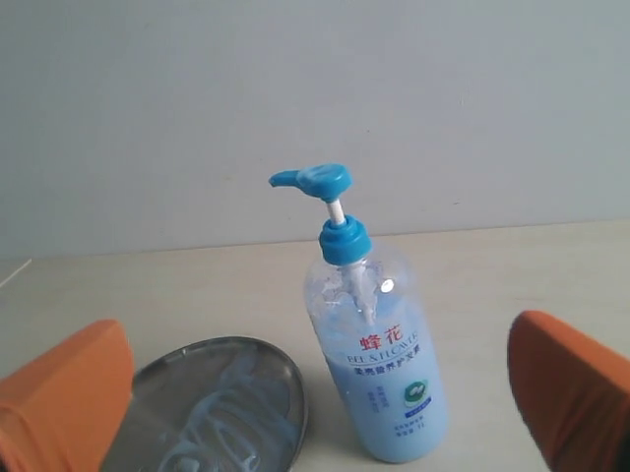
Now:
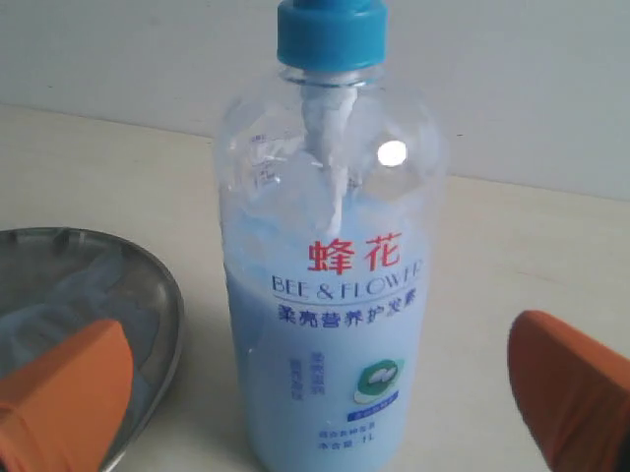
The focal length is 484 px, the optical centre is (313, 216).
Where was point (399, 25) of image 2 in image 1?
[387, 148]
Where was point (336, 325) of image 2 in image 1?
[383, 372]
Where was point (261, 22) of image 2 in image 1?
[296, 164]
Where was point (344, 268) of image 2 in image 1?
[378, 346]
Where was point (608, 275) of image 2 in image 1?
[571, 285]
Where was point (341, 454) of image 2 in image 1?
[409, 437]
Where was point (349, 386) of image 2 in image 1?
[401, 399]
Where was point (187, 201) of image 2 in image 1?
[279, 298]
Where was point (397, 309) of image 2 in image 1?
[411, 356]
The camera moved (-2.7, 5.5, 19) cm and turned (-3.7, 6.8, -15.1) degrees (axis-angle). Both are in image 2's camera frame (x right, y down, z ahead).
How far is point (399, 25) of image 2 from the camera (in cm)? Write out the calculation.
Match in image 1: (387, 148)
Lens distortion: small
Corrected for the turn = (387, 148) rotated by (3.7, -6.8, 15.1) degrees = (349, 131)
Shift in y = 131 - 25 = 106 px
Pixels from centre = 131 - 216 = -85 px
Depth = (focal length · move down - pixels from centre · move ahead) / shift = (484 · 5.5 - (-85) · 19) / 106 = (2662 - (-1615)) / 106 = 4277 / 106 = 40.3 cm
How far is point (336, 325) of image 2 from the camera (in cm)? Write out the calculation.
Match in image 1: (383, 372)
Lens distortion: small
Corrected for the turn = (383, 372) rotated by (3.7, -6.8, 15.1) degrees = (287, 343)
Shift in x = 287 - 336 = -49 px
Pixels from centre = 287 - 313 = -26 px
Depth = (focal length · move right - pixels from centre · move ahead) / shift = (484 · (-2.7) - (-26) · 19) / (-49) = (-1306.8 - (-494)) / (-49) = -812.8 / (-49) = 16.6 cm
